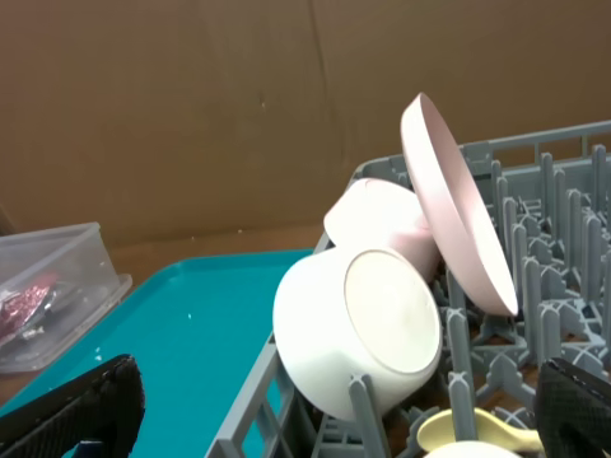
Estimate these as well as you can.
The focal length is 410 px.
Now find how far the glossy round white bowl at (360, 332) is from pixel (551, 276). (in mm) Answer: 221 mm
What's the camera's distance to pixel (551, 276), in mm? Answer: 349 mm
Which is closer to the camera if you compare the glossy round white bowl at (360, 332) and the grey plastic rack at (570, 132)? Answer: The glossy round white bowl
Compare the depth of pixel (364, 372) and pixel (522, 291). Which is farther? Answer: Pixel (522, 291)
If I drew a straight line from the grey plastic rack at (570, 132) to pixel (317, 290), how long would it be, in mm? Answer: 390 mm
